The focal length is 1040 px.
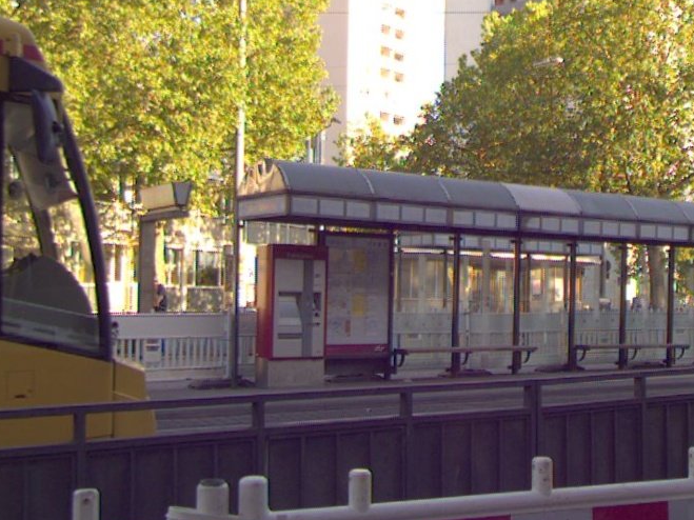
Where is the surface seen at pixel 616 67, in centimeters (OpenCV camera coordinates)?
(1110, -757, 4154)

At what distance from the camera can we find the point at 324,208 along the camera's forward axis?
13975 mm

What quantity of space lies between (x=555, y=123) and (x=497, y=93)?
1047 cm

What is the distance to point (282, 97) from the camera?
39997 millimetres

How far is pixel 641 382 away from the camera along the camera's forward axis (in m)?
16.0

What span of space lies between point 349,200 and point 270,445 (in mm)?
5162

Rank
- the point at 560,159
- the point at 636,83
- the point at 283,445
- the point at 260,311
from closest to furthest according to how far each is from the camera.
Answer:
the point at 283,445 < the point at 260,311 < the point at 636,83 < the point at 560,159

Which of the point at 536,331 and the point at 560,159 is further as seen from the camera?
the point at 560,159

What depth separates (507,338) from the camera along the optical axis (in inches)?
674

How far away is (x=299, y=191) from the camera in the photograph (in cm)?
1385

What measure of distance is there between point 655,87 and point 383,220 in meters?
31.0

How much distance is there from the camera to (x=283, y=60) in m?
41.1

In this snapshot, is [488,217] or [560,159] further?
[560,159]

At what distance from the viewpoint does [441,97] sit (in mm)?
52697

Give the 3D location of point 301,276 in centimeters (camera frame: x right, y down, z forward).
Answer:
(-60, 23, 1500)

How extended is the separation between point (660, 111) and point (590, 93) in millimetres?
6107

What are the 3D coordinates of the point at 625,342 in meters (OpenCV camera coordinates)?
(5.46, 1.54, 19.73)

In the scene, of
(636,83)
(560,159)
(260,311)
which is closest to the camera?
(260,311)

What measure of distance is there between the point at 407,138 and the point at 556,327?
38428mm

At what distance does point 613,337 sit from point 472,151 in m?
36.7

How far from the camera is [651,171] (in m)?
47.1

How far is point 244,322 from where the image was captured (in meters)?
15.5

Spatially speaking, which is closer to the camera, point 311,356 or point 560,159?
point 311,356
